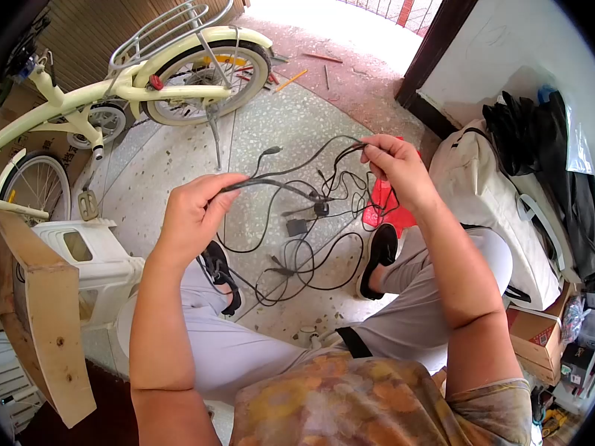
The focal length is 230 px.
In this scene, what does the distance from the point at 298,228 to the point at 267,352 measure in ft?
1.260

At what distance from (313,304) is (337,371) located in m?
0.402

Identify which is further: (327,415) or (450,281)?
(450,281)

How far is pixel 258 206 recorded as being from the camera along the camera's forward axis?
0.685m

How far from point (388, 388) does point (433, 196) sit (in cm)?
22.7

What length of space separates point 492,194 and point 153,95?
2.539 feet

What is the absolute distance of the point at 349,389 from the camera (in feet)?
0.663

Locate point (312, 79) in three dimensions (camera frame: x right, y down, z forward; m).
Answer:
(0.060, -0.538, 0.734)

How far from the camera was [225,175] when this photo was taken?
22.6cm

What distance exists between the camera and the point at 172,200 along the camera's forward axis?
205 millimetres

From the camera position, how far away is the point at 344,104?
0.713 metres

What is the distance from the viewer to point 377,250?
1.931 feet

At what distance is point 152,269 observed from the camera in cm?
20.0

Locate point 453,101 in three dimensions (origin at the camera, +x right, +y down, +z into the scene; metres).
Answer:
(0.513, -0.404, 0.540)

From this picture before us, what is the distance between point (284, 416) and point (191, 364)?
129 millimetres

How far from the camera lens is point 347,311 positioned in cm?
64.9

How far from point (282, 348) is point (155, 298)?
0.260 m

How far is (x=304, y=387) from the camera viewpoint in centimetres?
22.0

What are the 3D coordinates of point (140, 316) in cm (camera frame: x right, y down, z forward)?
(-16.7, 9.9, 18.7)
